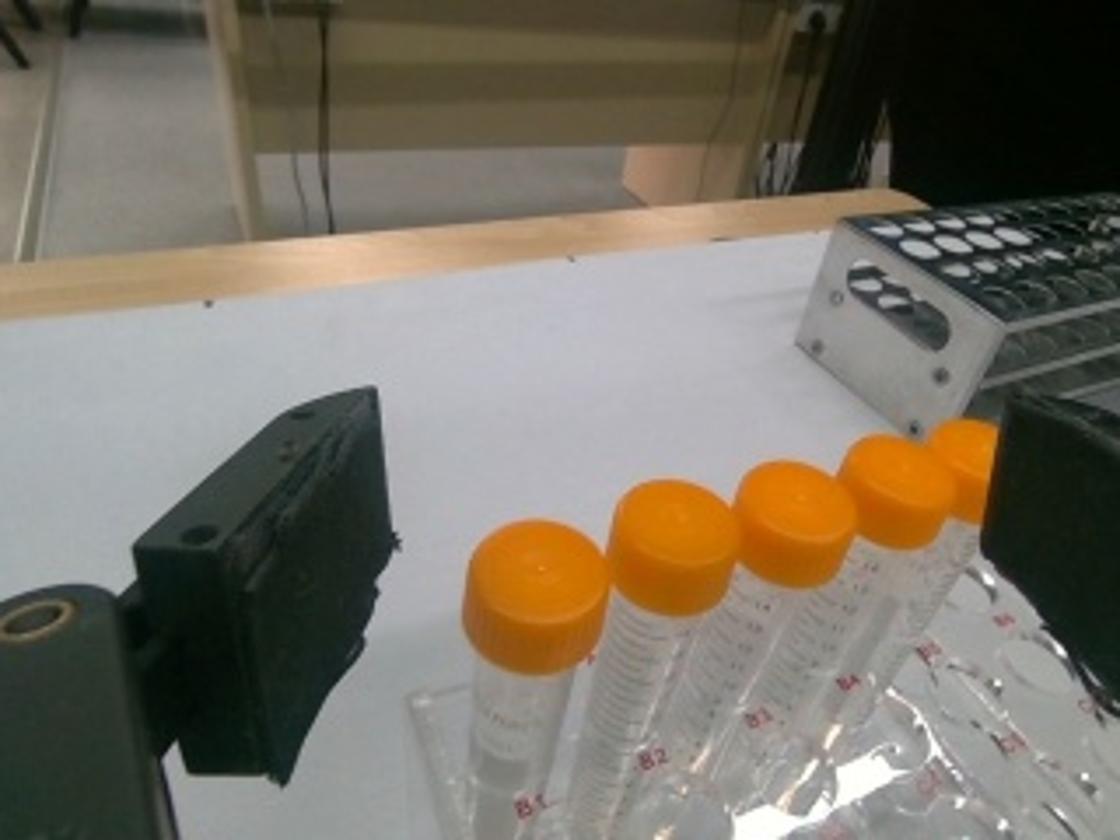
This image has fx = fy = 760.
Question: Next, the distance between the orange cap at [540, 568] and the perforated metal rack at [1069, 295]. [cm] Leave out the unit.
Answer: 32.4

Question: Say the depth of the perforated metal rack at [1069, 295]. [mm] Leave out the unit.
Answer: 338

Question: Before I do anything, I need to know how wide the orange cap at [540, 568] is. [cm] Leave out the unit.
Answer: 2.0

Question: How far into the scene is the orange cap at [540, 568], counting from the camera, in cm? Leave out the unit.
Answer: 10.9

